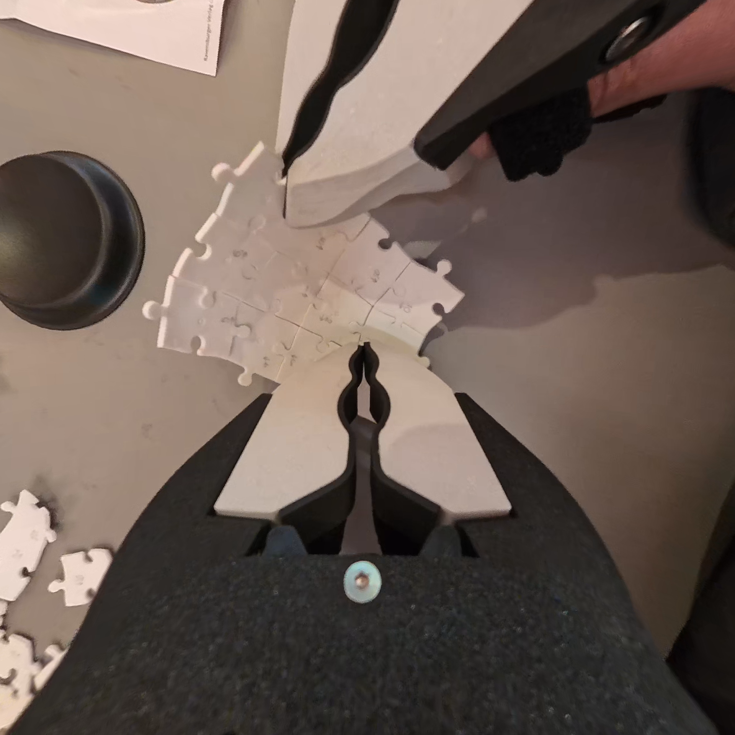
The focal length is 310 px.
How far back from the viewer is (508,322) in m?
0.15

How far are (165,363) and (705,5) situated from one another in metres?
0.21

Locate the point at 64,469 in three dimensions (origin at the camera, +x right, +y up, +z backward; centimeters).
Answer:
(-16.3, -5.5, -16.5)

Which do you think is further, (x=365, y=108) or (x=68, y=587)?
(x=68, y=587)

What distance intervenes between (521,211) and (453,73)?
3.99 inches

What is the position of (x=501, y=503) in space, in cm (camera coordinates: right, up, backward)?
(2.8, -2.8, -6.5)

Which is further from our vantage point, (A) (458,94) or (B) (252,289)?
(B) (252,289)

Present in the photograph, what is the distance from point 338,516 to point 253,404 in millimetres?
40

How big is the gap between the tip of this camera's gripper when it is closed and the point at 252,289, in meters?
0.05

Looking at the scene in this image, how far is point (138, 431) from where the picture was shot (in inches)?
6.37

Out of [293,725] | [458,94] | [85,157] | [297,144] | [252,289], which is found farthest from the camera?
[85,157]

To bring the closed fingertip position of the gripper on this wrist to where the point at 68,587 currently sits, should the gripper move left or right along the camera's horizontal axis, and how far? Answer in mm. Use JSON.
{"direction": "left", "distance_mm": 158}

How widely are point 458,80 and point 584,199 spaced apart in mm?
117

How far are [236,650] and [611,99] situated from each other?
5.33 inches

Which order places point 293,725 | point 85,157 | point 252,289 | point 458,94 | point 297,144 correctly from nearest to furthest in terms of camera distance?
1. point 293,725
2. point 458,94
3. point 297,144
4. point 252,289
5. point 85,157

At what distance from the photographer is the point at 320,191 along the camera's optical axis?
0.09 m

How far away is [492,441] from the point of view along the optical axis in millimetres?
79

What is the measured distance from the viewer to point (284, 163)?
94 mm

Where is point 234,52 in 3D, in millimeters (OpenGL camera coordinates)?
(-66, 155, -152)

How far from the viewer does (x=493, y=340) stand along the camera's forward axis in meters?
0.15

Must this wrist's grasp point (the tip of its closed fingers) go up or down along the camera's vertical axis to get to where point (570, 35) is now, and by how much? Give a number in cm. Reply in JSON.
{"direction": "up", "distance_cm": 4.4}

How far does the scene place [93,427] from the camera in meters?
0.16

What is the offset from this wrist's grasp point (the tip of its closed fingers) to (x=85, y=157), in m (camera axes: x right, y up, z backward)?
(-0.142, 0.097, -0.014)

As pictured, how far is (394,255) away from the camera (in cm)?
13.3

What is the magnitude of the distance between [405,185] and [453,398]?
0.06 metres

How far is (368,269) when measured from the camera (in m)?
0.14
